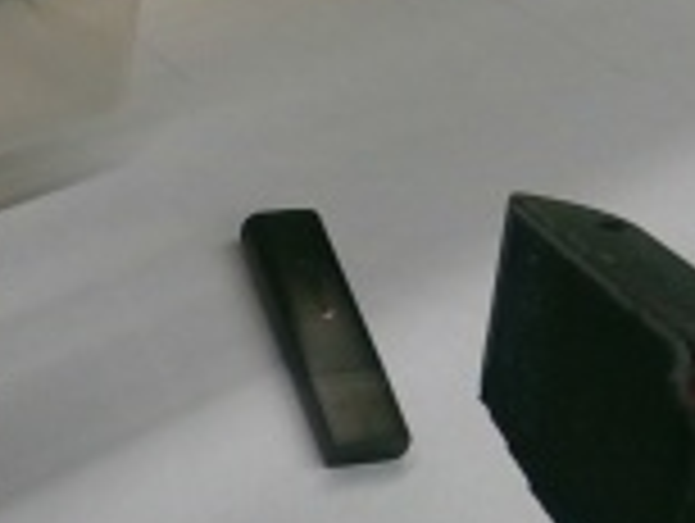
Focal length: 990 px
Operator: I'm trying to tell which is farther from the camera, the point at [34, 61] or the point at [461, 193].
Robot: point at [461, 193]
Operator: i need the depth for the point at [592, 120]
(in centimeters) Just the number.
Robot: 29.2
Operator: Which one is closer to the lens, the point at [15, 393] or the point at [506, 138], in this image?
Robot: point at [15, 393]
Operator: please estimate depth for the point at [392, 334]
(in centimeters) Just the number.
Robot: 21.2
Operator: Find the depth of the point at [547, 170]. (in centimeters) Just the number.
Robot: 27.0
Operator: How far off is the point at [461, 193] from the point at [547, 170]? (in centimeters) Just the number.
Robot: 2.9
